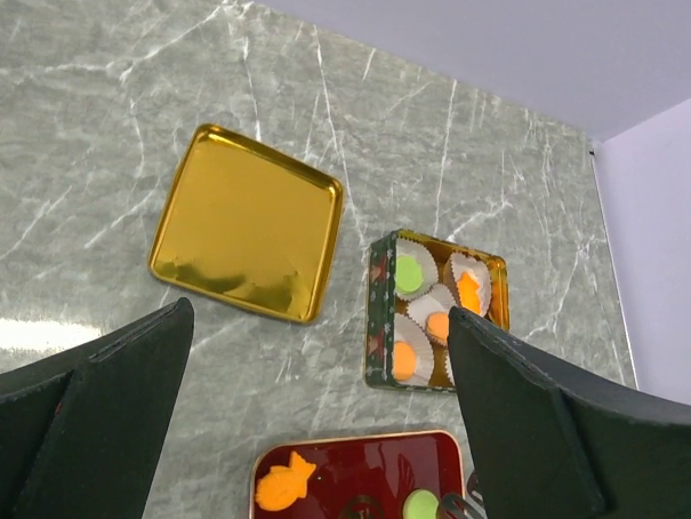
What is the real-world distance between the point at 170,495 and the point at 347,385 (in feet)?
0.635

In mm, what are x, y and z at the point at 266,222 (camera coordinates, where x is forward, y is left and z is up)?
(475, 84, 39)

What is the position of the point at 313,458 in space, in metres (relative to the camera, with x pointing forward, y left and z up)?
(0.430, 0.031, -0.193)

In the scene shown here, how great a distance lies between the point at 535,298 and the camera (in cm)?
65.6

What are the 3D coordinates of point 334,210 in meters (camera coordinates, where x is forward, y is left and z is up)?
(0.517, 0.013, 0.056)

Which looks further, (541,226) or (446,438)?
(541,226)

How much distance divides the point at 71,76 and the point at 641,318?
907 millimetres

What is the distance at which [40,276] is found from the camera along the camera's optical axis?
1.191 ft

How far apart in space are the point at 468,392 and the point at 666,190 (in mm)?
851

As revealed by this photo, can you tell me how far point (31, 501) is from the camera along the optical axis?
0.234 ft

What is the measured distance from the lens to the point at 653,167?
0.800m

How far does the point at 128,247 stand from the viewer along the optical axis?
403mm

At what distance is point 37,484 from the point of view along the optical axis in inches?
2.84

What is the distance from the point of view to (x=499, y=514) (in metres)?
0.102

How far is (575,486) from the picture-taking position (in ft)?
0.231

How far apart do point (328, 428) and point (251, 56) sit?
0.426 meters

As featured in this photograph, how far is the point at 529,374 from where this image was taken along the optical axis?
89 millimetres

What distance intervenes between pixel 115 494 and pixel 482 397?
0.295 ft

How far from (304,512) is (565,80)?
28.50 inches

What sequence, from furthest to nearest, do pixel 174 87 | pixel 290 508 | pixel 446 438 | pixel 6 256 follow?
pixel 446 438
pixel 174 87
pixel 290 508
pixel 6 256

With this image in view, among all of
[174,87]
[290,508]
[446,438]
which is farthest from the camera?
[446,438]

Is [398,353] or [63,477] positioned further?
[398,353]

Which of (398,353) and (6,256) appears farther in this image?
(398,353)
